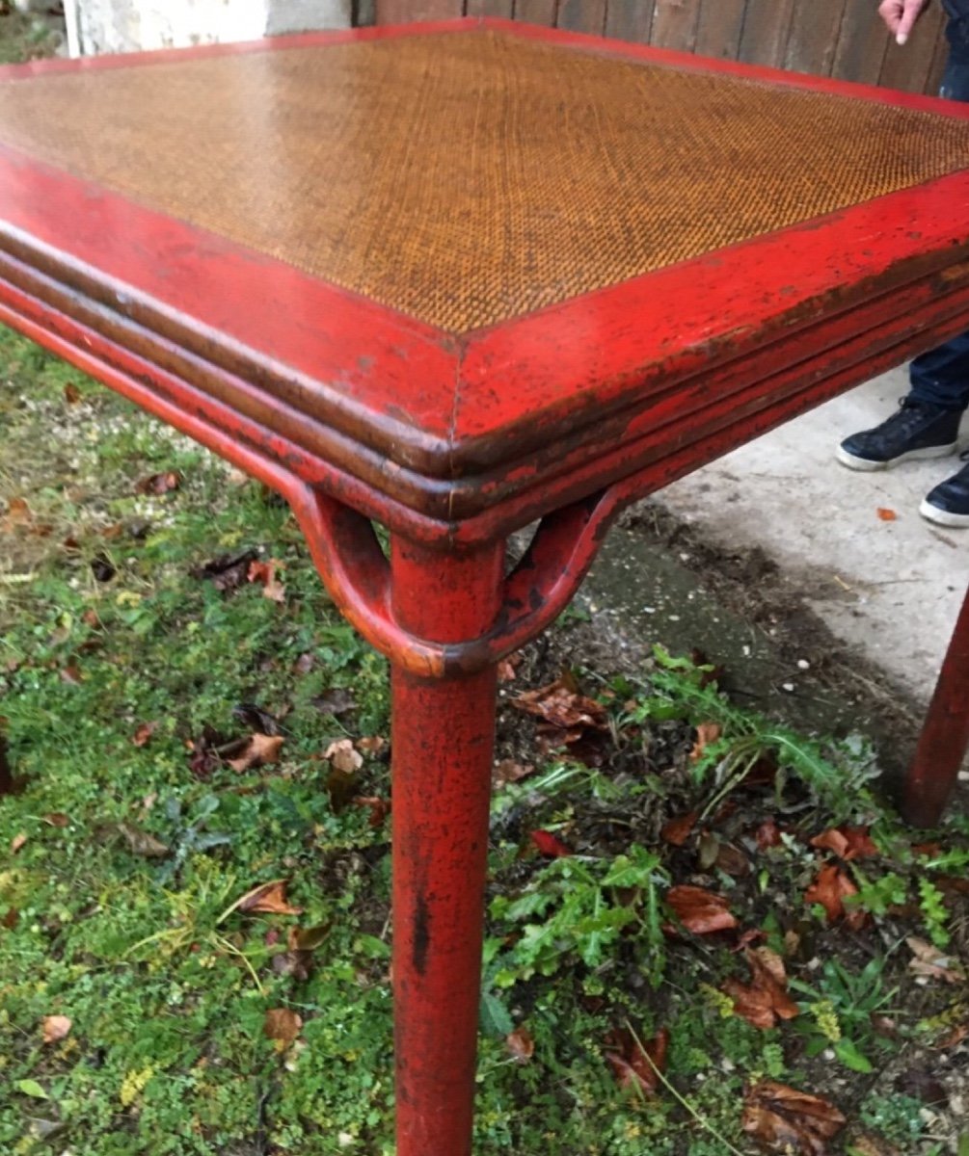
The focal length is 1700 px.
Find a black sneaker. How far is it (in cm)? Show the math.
Location: (903, 437)
Edge pixels: (837, 458), (961, 418)
Span in pixels = sqrt((961 - 837)^2 + (458 - 418)^2) = 130 px
True span: about 23.4 cm
Distance from the camera = focal length * true span / span in pixels = 1700 * 23.4 / 130 = 306.0 cm
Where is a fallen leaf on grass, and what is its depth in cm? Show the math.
Location: (563, 707)
Edge pixels: (518, 695), (607, 721)
Span in pixels = sqrt((607 - 518)^2 + (721 - 695)^2) = 93 px
True span: about 13.7 cm
Distance from the camera = focal length * true span / span in pixels = 1700 * 13.7 / 93 = 250.4 cm
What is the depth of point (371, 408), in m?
1.481
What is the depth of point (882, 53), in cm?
302.6
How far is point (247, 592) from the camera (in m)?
2.763
